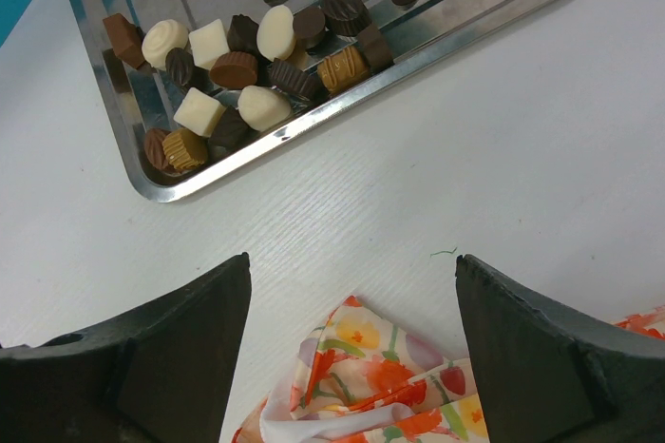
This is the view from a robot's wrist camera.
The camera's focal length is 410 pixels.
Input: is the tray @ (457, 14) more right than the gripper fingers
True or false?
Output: true
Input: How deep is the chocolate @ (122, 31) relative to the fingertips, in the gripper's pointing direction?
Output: About 0.221 meters, forward only.
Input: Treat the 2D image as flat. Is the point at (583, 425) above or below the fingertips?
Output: The point at (583, 425) appears below the fingertips in the 2D image.
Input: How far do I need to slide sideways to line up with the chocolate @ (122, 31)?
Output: 0.175 meters to the left, more or less.
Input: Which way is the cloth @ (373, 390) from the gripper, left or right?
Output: Right, no doubt.
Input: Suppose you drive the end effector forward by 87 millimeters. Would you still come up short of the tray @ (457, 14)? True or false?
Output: true
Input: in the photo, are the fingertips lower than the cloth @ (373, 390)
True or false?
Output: False.
